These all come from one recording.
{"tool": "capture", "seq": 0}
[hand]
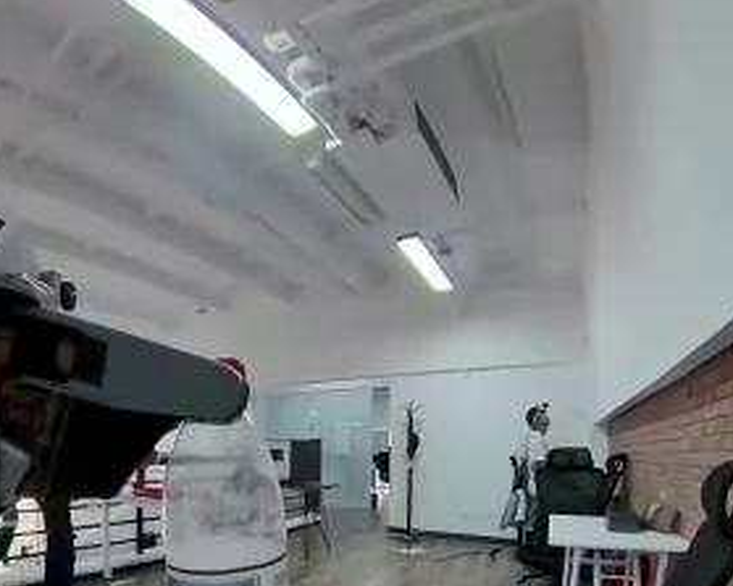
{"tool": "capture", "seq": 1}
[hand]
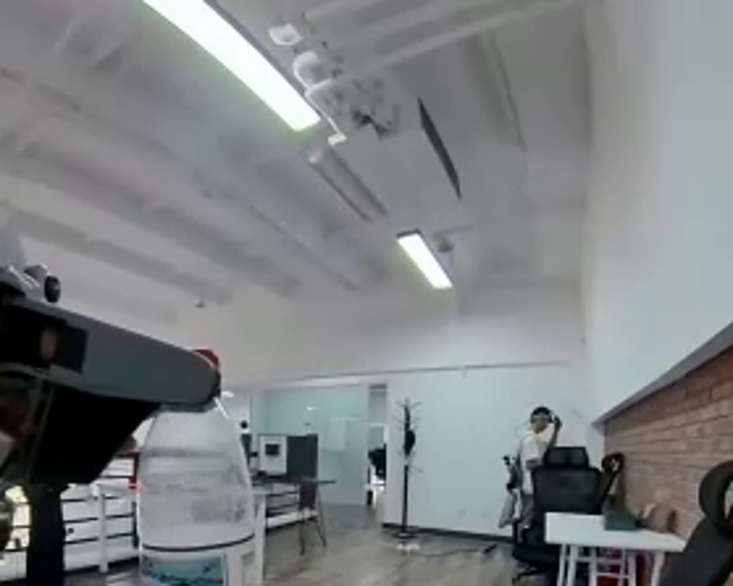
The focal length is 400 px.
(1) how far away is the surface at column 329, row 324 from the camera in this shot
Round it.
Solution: 20ft
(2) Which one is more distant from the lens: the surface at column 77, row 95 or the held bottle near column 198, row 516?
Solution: The surface at column 77, row 95
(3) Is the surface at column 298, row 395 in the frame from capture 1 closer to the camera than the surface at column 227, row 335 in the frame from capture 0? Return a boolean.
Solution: True
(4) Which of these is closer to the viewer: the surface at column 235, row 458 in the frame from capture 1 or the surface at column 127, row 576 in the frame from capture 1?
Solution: The surface at column 235, row 458 in the frame from capture 1
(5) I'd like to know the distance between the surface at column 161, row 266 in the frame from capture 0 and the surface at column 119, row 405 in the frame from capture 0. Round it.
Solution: 19ft
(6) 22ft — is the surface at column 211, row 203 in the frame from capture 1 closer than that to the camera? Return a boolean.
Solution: True
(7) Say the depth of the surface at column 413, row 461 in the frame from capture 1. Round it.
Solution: 16ft
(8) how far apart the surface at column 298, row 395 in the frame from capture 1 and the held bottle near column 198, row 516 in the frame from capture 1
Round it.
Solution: 19ft
